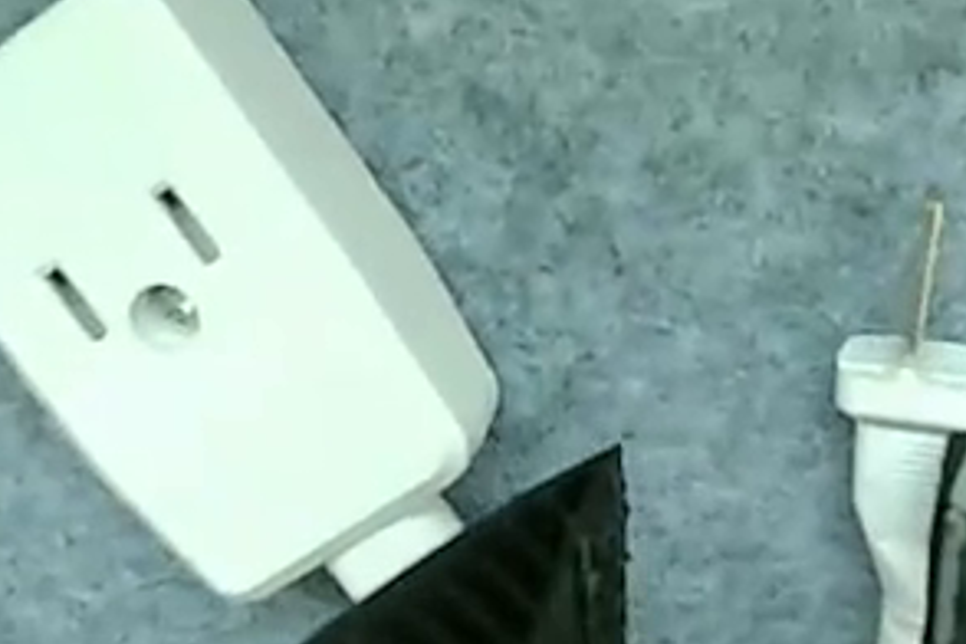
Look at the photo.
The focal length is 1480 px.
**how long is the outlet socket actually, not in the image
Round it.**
5 cm

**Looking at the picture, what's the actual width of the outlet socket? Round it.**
3 cm

